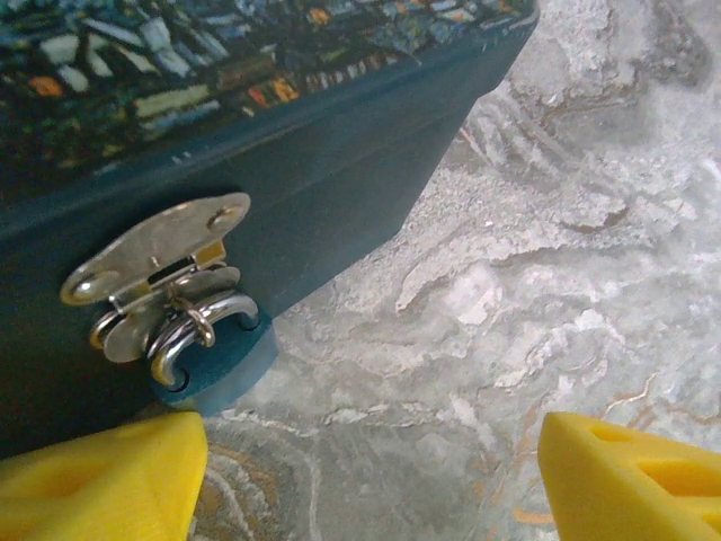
If the end effector should aim straight at the box near (349,147), what in-plane move is needed?
(A) 4 millimetres to the left, 59 millimetres down
(B) 4 millimetres to the left, 59 millimetres up
B
